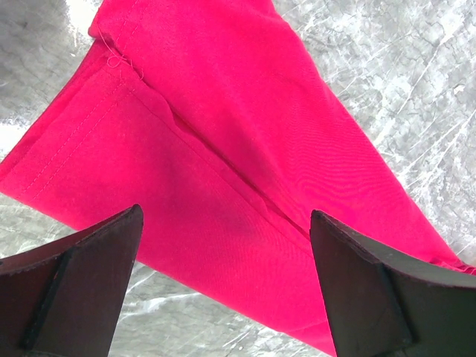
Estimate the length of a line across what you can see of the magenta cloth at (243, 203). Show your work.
Actual span ≈ 21.0 cm
Opposite edges: (199, 291), (313, 65)
Span in pixels = √((313 - 199)² + (291 - 65)²) = 253 px
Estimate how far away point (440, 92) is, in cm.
29.2
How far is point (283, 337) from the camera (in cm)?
33.2
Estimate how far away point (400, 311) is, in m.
0.067
